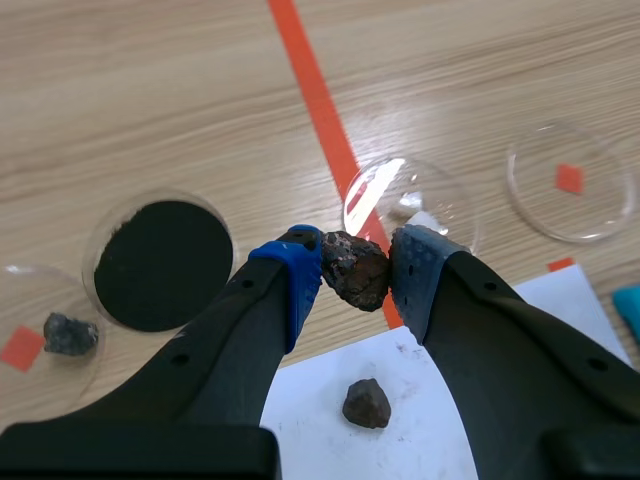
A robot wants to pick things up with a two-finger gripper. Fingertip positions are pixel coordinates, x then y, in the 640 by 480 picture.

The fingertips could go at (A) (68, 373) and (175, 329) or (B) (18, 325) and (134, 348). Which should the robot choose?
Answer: B

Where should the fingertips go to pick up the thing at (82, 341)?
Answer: [[38, 331], [114, 342]]

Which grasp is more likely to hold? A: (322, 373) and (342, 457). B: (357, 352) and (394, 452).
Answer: B

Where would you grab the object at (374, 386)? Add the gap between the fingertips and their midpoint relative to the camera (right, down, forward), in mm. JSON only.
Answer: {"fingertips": [[350, 444], [381, 361]], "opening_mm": 49, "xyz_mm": [24, 88, 224]}

